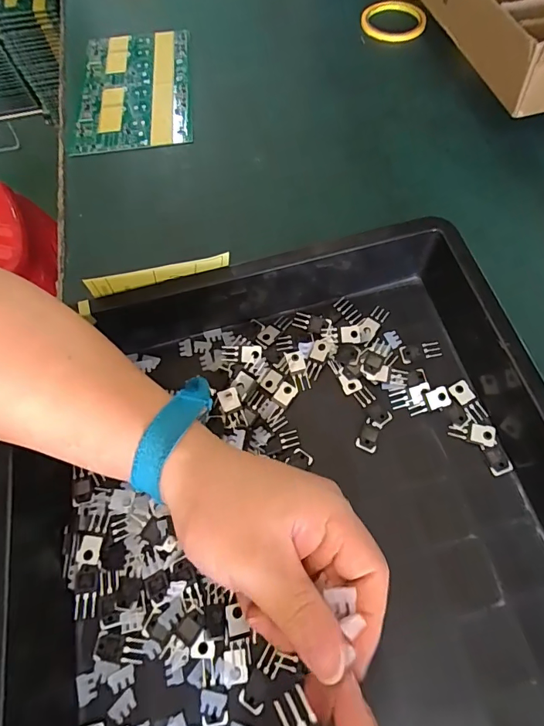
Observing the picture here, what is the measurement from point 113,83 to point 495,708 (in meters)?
0.74

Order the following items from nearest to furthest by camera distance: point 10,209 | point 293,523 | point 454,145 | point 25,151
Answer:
point 293,523, point 454,145, point 10,209, point 25,151

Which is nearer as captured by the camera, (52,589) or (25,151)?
(52,589)

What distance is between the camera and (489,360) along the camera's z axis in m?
0.36

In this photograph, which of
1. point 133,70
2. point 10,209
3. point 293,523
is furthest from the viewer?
point 10,209

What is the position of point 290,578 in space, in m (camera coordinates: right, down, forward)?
(0.010, 0.098, 0.218)

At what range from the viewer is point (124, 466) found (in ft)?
0.84

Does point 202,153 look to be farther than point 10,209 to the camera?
No

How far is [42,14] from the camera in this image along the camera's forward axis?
946 millimetres

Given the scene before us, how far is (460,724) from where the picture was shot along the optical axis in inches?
11.22

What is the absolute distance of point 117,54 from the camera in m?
0.58

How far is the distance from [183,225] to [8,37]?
984mm

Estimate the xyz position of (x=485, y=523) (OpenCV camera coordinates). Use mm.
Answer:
(158, 113, 324)

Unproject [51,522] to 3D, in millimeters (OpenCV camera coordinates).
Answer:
(-161, 112, 350)

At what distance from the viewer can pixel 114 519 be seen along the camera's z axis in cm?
34.8

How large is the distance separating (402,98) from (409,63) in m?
0.08

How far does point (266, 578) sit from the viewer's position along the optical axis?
218mm

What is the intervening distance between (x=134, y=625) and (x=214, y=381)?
0.17 metres

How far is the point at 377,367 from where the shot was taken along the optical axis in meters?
0.36

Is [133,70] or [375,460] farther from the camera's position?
[133,70]

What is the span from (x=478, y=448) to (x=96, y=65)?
2.216 ft

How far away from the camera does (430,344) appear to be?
372mm

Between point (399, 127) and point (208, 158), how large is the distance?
0.24 m
